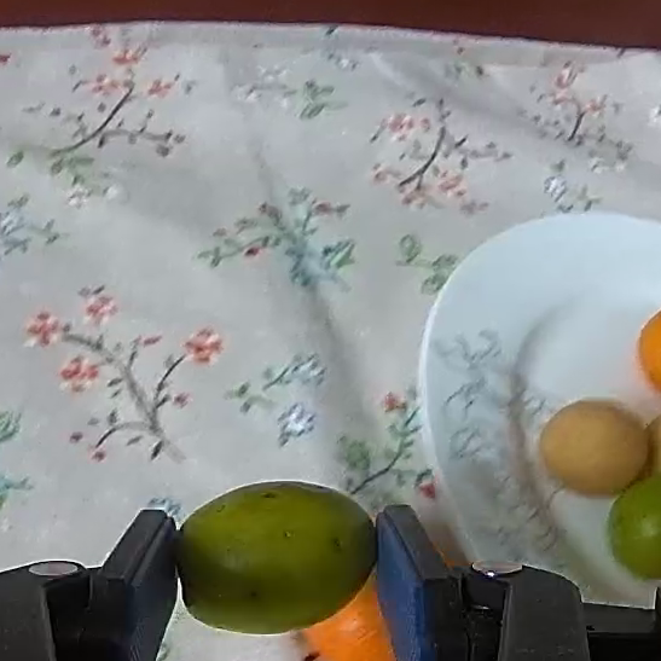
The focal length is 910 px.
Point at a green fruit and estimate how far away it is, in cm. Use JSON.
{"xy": [278, 557], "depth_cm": 14.4}
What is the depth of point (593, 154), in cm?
35.3
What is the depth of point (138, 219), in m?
0.283
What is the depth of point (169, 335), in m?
0.257
